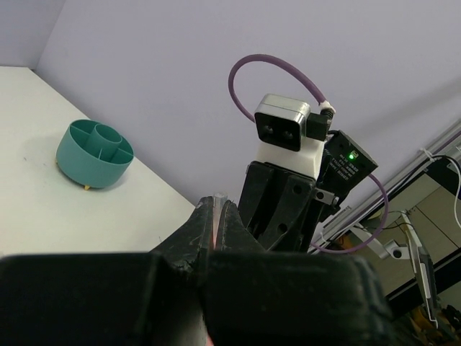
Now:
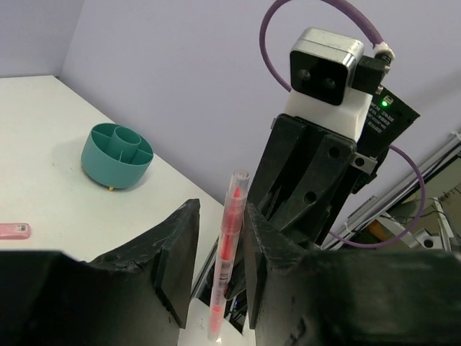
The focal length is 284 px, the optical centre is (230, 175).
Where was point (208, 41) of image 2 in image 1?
[195, 46]
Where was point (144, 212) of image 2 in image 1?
[121, 213]
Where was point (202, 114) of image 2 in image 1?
[184, 119]
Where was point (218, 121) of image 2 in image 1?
[201, 126]
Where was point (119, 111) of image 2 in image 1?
[98, 110]
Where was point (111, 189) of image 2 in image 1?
[87, 188]
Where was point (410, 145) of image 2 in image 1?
[383, 159]
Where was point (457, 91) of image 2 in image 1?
[426, 111]
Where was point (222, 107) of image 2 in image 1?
[206, 113]
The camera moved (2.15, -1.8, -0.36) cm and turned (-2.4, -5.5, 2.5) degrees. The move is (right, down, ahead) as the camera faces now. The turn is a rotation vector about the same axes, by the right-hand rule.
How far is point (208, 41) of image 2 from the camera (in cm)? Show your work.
Same point in image 1: (195, 46)
Lens distortion: small
Without the rotation = (195, 46) rotated by (2.4, 5.5, -2.5) degrees = (216, 34)
Disparity in x = 216 - 208 = 8 px, too small to triangulate
Estimated depth ≈ 74.8 cm
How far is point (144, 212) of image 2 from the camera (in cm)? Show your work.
Same point in image 1: (121, 213)
Lens distortion: small
Without the rotation = (121, 213) rotated by (2.4, 5.5, -2.5) degrees = (153, 204)
Disparity in x = 153 - 144 = 9 px, too small to triangulate
Estimated depth ≈ 66.4 cm
